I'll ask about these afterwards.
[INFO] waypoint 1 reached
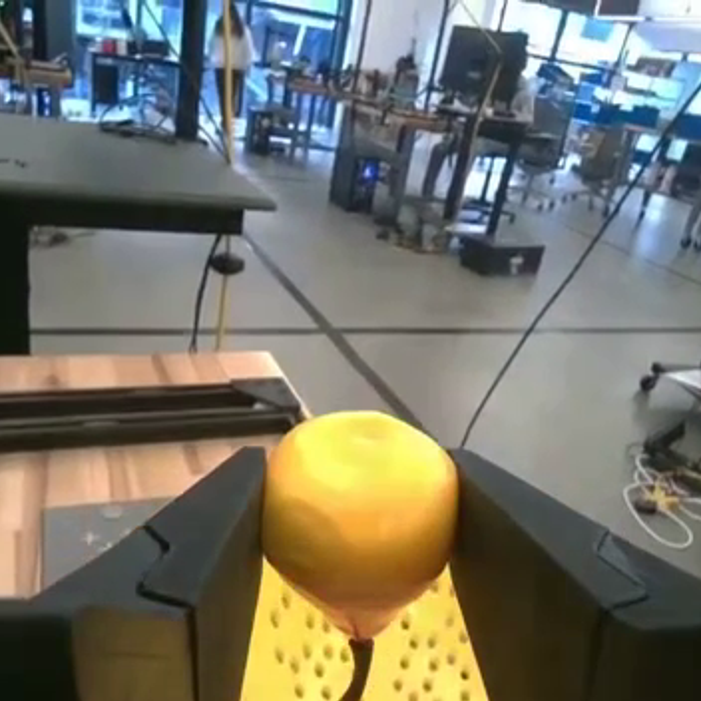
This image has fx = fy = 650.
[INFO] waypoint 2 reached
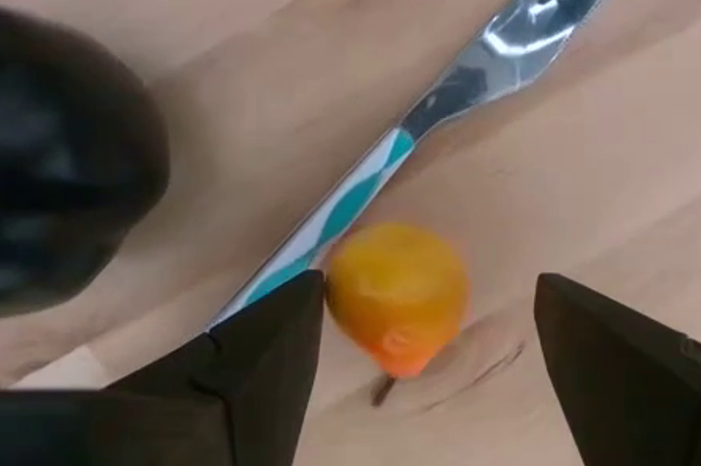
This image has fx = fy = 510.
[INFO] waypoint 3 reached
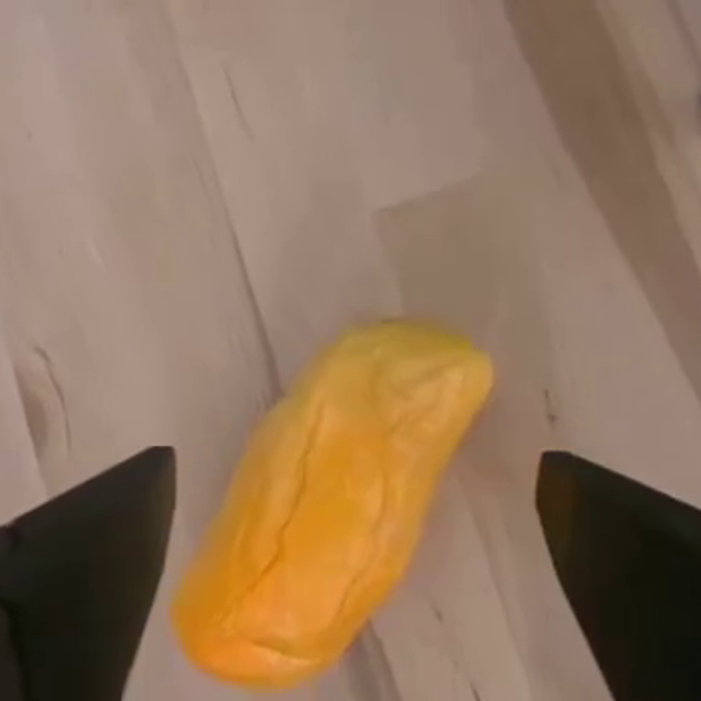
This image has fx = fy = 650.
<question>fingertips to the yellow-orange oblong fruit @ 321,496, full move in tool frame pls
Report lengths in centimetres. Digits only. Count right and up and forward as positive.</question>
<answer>-0.7, -3.8, 5.2</answer>
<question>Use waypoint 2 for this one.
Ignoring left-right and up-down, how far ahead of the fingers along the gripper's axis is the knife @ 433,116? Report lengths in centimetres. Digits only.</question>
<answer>2.6</answer>
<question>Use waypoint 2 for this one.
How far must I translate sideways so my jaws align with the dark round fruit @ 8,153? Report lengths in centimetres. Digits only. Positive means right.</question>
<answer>-7.1</answer>
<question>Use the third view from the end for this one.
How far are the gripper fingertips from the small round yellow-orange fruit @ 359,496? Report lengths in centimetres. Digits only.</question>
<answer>1.6</answer>
